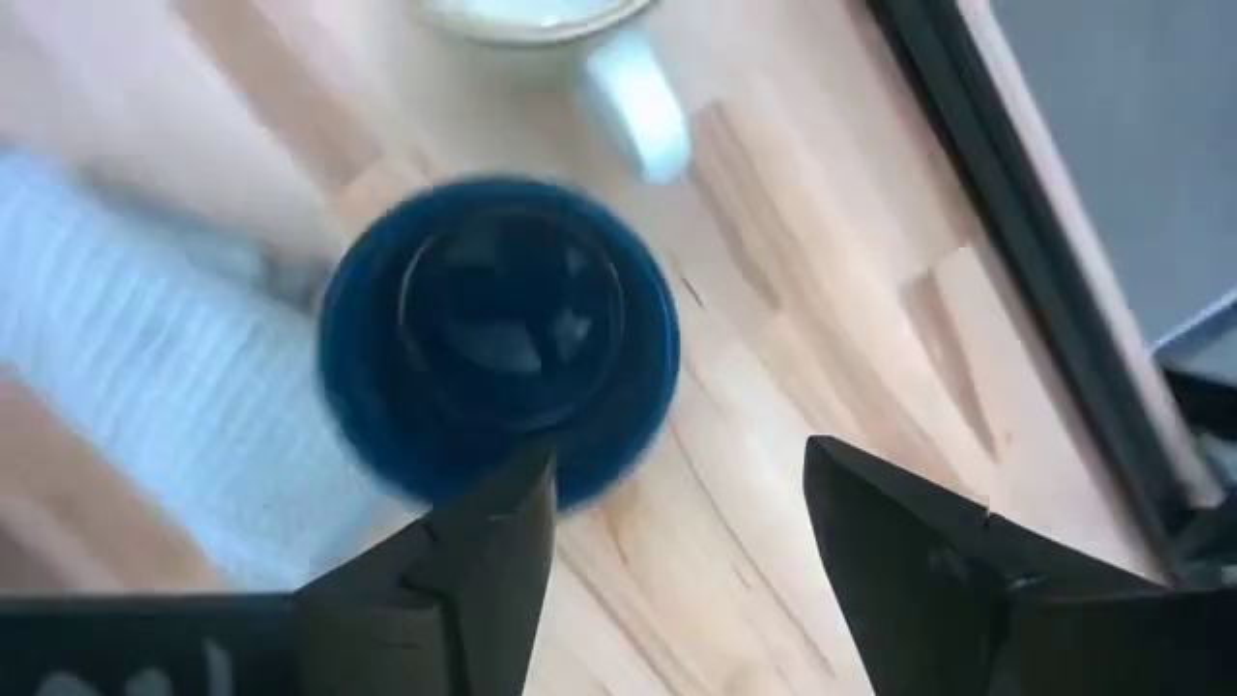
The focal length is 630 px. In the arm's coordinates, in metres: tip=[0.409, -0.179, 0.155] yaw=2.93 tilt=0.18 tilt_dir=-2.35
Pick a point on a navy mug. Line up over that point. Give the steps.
Navy mug: at (499, 327)
Spot straight below the gripper: (612, 325)
Offset right in the picture ≈ -0.044 m
Offset up in the picture ≈ -0.001 m
Picture right, in the arm's axes = (cos(yaw), sin(yaw)) = (cos(2.93), sin(2.93)) = (-0.978, 0.210)
Picture up, in the arm's axes = (-sin(yaw), cos(yaw)) = (-0.210, -0.978)
Move = offset right × picture right + offset up × picture up = -0.044 × (-0.978, 0.210) + (-0.001) × (-0.210, -0.978) = (0.043, -0.008) m
New position = tip + move = (0.409, -0.179) + (0.043, -0.008) = (0.452, -0.187) m
Distance to move = √(0.043² + (-0.008)²) = 0.044 m
Lined up before moving (within 0.02 m)? 0.044 ≥ 0.02, so no
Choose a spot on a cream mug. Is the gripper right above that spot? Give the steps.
Cream mug: at (544, 35)
Spot straight below the gripper: (612, 325)
Offset right in the picture ≈ -0.023 m
Offset up in the picture ≈ 0.083 m
Picture right, in the arm's axes = (cos(yaw), sin(yaw)) = (cos(2.93), sin(2.93)) = (-0.978, 0.210)
Picture up, in the arm's axes = (-sin(yaw), cos(yaw)) = (-0.210, -0.978)
Move = offset right × picture right + offset up × picture up = -0.023 × (-0.978, 0.210) + 0.083 × (-0.210, -0.978) = (0.005, -0.086) m
New position = tip + move = (0.409, -0.179) + (0.005, -0.086) = (0.414, -0.265) m
Distance to move = √(0.005² + (-0.086)²) = 0.086 m
Lined up (within 0.02 m)? 0.086 ≥ 0.02, so no
